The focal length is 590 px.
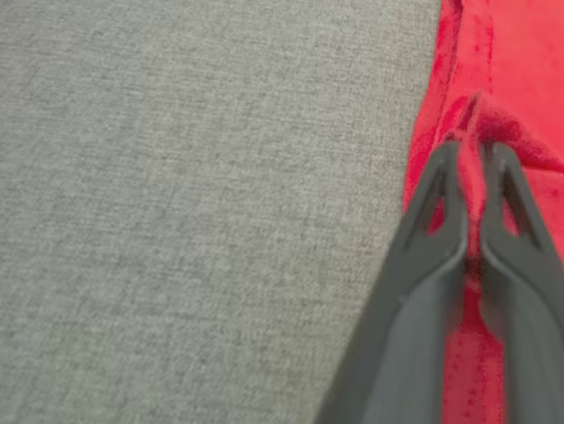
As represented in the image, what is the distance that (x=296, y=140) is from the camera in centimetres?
17.5

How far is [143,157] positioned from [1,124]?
41 mm

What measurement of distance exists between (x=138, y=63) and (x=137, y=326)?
8.9 centimetres

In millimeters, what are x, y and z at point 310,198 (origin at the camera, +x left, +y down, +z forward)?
(-8, -4, 162)

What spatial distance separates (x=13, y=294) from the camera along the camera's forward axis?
0.501ft

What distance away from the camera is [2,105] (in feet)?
0.617

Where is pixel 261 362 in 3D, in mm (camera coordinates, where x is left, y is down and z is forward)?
(4, 33, 139)

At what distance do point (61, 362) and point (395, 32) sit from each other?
141 mm

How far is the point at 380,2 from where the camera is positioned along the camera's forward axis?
215 mm

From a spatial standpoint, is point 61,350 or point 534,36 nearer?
point 61,350

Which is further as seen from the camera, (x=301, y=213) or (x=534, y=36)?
(x=534, y=36)

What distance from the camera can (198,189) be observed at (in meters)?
0.166

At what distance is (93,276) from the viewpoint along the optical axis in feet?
0.504

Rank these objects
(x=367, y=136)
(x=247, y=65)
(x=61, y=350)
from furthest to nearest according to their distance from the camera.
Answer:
(x=247, y=65) → (x=367, y=136) → (x=61, y=350)

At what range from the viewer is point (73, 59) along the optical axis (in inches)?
7.85

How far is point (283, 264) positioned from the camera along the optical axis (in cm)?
15.2

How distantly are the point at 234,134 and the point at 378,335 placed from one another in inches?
4.59

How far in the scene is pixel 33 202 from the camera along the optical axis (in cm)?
16.7

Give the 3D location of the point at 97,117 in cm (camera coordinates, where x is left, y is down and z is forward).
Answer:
(5.1, -2.8, 18.3)

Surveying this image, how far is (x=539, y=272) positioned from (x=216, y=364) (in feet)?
0.280

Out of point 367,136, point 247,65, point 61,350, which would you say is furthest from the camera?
point 247,65

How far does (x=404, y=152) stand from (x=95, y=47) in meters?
0.105

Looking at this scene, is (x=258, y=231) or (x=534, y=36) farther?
(x=534, y=36)
